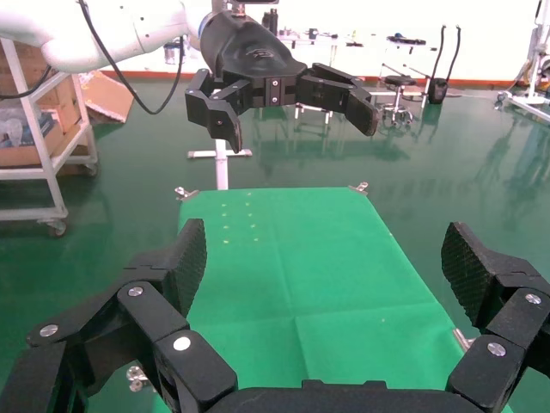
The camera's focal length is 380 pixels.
Q1. From where the camera sits, does the point at (x=494, y=64) lie nearer than the point at (x=500, y=203)? Answer yes or no.
A1. no

Q2. Can you tell me whether the point at (x=286, y=224) or the point at (x=385, y=19) is closer to the camera?
A2. point at (x=286, y=224)

Q3. Roughly how much farther back than the point at (x=198, y=206) is the point at (x=74, y=263)? (in m)
A3. 0.56

Q4. What's the camera's distance to the point at (x=278, y=274)? (in m)
A4. 0.92

Q5. How much distance lies between the point at (x=385, y=19) and the point at (x=286, y=224), point to point? (in m)
A5. 3.28

